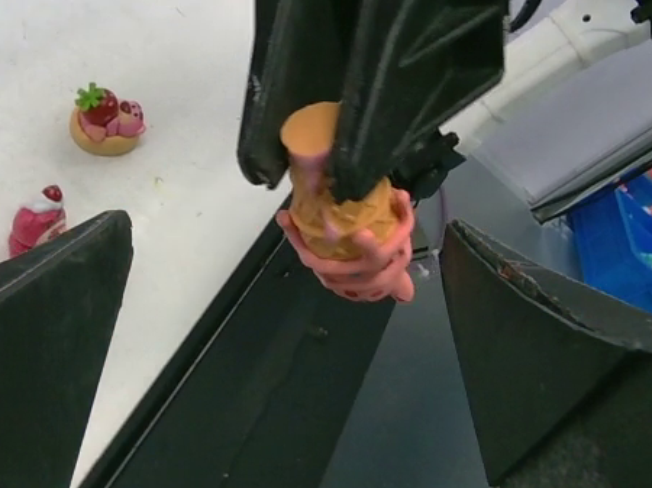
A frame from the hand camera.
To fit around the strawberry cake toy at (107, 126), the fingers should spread 6 cm.
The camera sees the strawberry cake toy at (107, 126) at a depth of 49 cm.
